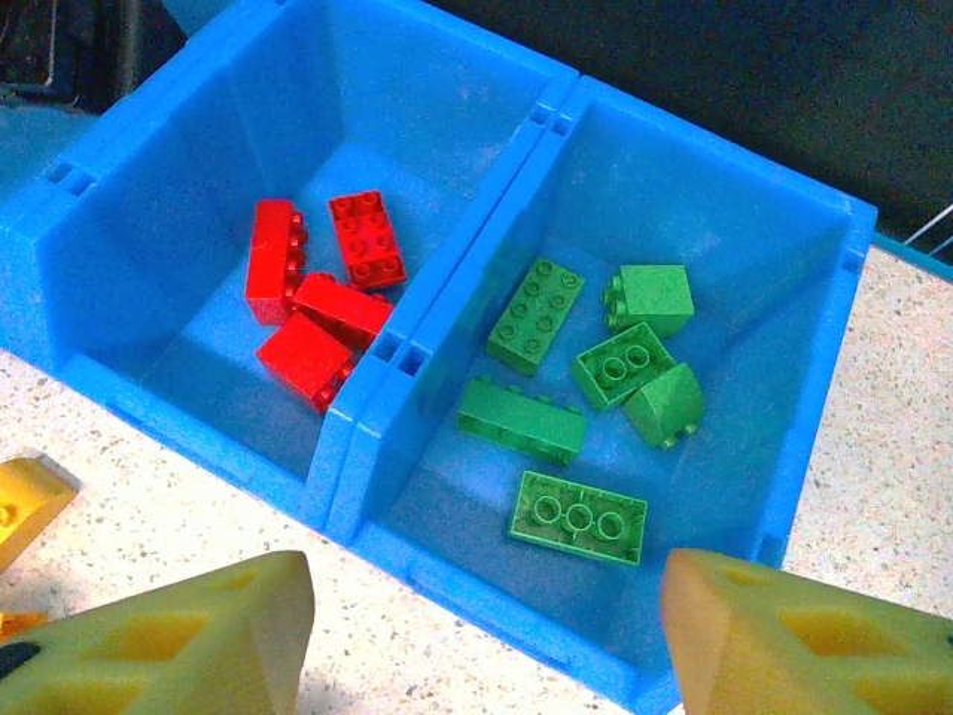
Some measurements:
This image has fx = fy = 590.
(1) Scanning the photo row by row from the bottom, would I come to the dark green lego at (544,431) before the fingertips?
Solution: No.
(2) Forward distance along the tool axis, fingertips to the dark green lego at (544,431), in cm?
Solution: Approx. 17.6 centimeters.
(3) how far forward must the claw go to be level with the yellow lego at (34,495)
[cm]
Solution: About 15.0 centimeters.
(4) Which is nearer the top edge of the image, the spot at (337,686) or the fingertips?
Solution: The fingertips are closer to the top edge than the spot at (337,686).
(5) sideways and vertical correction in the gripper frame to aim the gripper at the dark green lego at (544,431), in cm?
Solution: Move 3.0 centimeters right and 8.5 centimeters down.
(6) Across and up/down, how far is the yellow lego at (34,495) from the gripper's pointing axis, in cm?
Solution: Move 21.4 centimeters left and 10.6 centimeters down.
